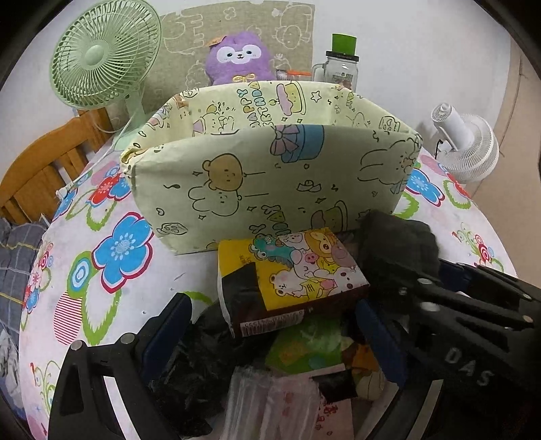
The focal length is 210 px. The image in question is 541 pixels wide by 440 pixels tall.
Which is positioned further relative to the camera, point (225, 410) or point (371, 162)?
point (371, 162)

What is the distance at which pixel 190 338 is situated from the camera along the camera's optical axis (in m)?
0.096

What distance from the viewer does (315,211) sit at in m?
0.141

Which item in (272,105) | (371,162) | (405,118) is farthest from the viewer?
(405,118)

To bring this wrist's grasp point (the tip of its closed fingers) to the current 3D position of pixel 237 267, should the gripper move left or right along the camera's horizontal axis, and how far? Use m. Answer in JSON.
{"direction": "left", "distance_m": 0.018}

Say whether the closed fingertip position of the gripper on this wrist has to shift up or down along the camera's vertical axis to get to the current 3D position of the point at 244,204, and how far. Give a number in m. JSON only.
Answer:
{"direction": "up", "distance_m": 0.054}

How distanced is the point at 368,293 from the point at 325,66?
1.487 ft

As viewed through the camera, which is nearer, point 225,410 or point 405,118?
point 225,410

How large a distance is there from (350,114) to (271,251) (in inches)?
6.80

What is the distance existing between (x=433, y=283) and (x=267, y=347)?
0.090 m

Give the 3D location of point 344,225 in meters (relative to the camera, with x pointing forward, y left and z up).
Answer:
(0.162, -0.058, 0.009)

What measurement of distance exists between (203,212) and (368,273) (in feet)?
0.349

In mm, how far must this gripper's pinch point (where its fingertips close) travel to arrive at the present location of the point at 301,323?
31

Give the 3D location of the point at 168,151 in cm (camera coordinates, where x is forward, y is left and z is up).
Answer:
(8.5, 5.0, 4.1)

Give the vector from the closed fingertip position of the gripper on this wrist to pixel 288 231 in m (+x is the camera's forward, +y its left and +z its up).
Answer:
(0.024, -0.012, 0.038)

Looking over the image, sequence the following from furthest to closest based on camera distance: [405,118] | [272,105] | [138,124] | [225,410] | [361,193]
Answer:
[405,118] → [138,124] → [272,105] → [361,193] → [225,410]

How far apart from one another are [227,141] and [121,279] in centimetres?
15.4

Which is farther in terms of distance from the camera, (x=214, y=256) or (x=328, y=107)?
(x=328, y=107)

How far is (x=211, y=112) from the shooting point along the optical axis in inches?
7.75

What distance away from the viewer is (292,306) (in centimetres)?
9.0

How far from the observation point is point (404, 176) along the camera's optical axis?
5.07 inches

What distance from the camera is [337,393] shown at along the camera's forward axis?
0.082 meters

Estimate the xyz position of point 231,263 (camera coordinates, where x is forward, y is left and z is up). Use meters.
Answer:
(0.106, 0.022, -0.014)

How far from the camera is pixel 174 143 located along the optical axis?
0.086m

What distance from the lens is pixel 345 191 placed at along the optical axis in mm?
130

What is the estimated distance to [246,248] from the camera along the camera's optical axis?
0.370 feet

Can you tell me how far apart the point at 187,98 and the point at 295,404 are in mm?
277
